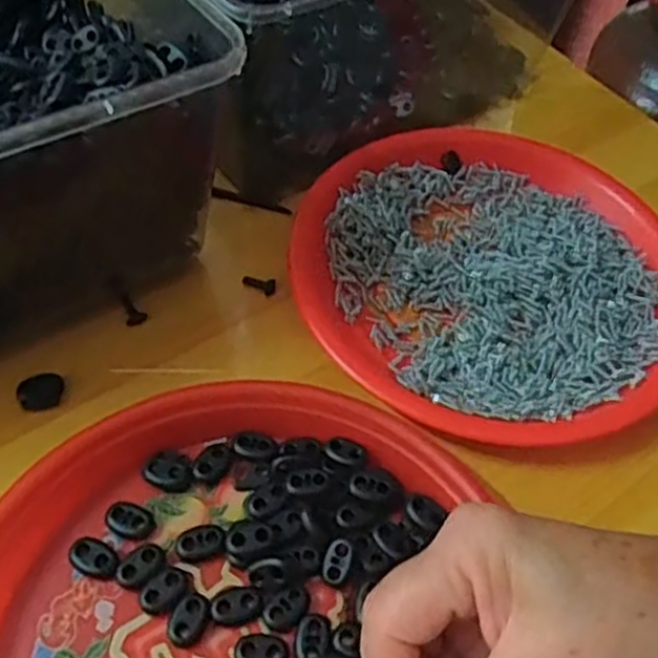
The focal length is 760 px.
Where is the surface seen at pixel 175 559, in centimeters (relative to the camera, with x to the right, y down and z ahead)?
(-6.7, 10.1, 33.6)

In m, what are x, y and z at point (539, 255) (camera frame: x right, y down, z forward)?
(0.124, -0.043, 0.441)

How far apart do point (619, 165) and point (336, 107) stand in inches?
8.50

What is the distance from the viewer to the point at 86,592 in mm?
325

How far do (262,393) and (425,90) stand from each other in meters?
0.268

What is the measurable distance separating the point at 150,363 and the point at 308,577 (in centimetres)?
14.1

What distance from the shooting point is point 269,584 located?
0.326 m

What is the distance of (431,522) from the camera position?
342 millimetres

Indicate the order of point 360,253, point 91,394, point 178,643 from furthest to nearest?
point 360,253 > point 91,394 > point 178,643

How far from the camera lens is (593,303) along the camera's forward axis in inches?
16.79

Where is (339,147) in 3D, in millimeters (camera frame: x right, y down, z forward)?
(7, -116, 481)

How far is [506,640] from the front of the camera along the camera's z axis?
217 mm

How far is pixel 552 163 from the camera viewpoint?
497 mm

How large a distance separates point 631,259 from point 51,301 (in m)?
0.335

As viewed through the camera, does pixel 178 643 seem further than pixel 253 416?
No

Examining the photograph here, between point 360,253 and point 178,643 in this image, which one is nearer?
point 178,643

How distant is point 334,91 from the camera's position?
0.500 m

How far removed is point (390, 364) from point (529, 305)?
8.9 centimetres

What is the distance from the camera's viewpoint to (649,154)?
0.543 m

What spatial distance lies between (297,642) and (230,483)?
0.079 m

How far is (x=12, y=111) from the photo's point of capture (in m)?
0.314

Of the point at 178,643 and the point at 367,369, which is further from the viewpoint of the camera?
the point at 367,369

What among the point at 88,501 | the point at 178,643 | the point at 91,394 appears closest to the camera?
the point at 178,643
